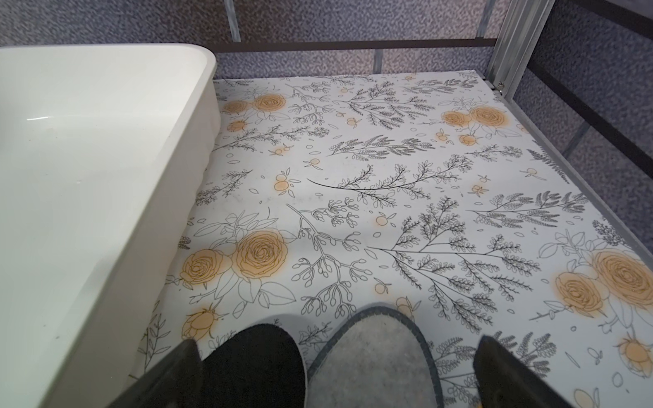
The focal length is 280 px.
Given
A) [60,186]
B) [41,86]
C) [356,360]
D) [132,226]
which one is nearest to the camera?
[132,226]

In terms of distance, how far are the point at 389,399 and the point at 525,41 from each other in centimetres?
46.6

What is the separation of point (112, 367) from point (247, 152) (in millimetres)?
191

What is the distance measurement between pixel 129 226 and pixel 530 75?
0.503 metres

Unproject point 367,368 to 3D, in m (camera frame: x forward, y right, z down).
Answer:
(0.153, 0.023, 0.083)

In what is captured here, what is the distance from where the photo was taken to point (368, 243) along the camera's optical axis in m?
0.212

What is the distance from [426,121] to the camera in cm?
31.7

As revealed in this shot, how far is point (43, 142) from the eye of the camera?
28.6cm

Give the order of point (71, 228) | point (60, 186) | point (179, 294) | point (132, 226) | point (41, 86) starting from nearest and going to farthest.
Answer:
1. point (132, 226)
2. point (179, 294)
3. point (71, 228)
4. point (60, 186)
5. point (41, 86)

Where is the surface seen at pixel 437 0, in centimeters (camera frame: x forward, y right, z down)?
(37.5, 15.5, -26.5)

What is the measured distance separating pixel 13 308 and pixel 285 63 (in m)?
0.378

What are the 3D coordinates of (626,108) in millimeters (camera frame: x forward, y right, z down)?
(272, 308, -91)

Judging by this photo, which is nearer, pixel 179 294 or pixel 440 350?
pixel 440 350

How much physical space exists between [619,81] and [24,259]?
54.7cm

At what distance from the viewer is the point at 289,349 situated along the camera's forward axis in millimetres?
157

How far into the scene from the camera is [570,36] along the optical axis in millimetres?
328

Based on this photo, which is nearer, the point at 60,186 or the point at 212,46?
the point at 60,186

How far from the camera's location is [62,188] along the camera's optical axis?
0.803ft

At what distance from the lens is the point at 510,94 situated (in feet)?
1.321

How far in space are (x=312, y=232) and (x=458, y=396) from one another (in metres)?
0.130

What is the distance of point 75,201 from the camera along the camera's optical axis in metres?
0.235

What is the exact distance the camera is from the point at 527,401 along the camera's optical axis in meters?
0.068
